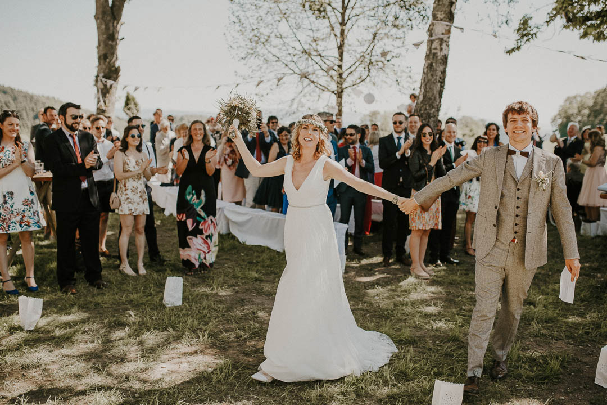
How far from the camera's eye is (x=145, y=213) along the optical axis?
616cm

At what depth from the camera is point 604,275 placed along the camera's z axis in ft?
20.8

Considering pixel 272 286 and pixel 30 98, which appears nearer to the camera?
pixel 272 286

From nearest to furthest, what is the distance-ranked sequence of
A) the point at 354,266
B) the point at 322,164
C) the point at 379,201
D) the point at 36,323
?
1. the point at 322,164
2. the point at 36,323
3. the point at 354,266
4. the point at 379,201

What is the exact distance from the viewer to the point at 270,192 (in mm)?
8727

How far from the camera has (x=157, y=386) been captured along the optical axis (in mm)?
3389

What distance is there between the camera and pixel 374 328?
452cm

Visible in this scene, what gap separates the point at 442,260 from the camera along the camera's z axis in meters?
7.04

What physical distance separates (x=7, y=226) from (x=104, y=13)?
8.62 meters

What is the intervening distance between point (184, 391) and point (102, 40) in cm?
1110

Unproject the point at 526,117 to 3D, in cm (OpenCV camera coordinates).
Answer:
(156, -60, 315)

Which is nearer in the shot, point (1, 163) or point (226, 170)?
point (1, 163)

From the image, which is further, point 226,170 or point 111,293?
point 226,170

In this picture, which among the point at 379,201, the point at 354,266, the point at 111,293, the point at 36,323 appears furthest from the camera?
the point at 379,201

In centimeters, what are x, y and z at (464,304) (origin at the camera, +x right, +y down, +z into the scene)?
(188, 119, 524)

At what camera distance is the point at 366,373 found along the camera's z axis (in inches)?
140

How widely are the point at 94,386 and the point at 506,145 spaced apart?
354cm

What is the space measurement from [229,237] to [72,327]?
4.19 meters

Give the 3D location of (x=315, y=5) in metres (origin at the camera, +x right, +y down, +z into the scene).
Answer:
(0.33, -5.44, 12.43)

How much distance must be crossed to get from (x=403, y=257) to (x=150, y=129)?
9797 millimetres

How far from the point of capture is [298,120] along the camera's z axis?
146 inches

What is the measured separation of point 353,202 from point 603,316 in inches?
142

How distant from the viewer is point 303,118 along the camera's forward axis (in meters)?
3.69
